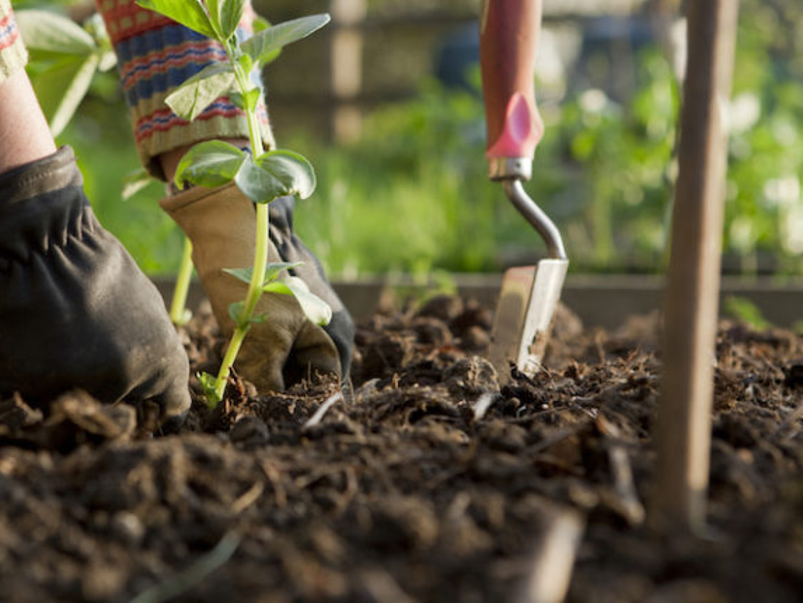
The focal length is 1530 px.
Which is closer to where the photo was taken from, the gardening glove at x=56, y=290 or the wooden post at x=346, y=59? the gardening glove
Please estimate how far the young bean plant at x=226, y=156 lies from the plant stem at x=257, y=247. [cm] Write numbers in words. five centimetres
From the camera, how far is the plant stem at x=257, y=247, in cm? Write numbers in words. seventy-four centimetres
If I'm looking through this camera, how far away is the garden trowel, in cm? Write numbers in words. eighty-three centimetres
Camera-wise, the spot at pixel x=146, y=490 or the young bean plant at x=226, y=156, which is closer? the spot at pixel x=146, y=490
Which is closest to the camera between the pink trowel handle at x=513, y=37 and the spot at pixel x=690, y=457? the spot at pixel x=690, y=457
Camera distance of the spot at pixel x=509, y=335, in cm? Write numbers in words. eighty-four centimetres
Please report the distance between the lens and the spot at pixel x=125, y=487. [cm] Write numbers in words. sixty-one centimetres
